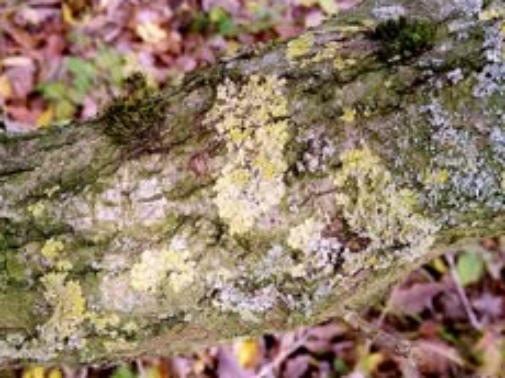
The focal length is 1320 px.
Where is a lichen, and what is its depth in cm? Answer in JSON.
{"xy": [251, 150], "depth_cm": 61.9}
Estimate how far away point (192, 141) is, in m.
0.632
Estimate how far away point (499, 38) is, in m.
0.583
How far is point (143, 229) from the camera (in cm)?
63.3
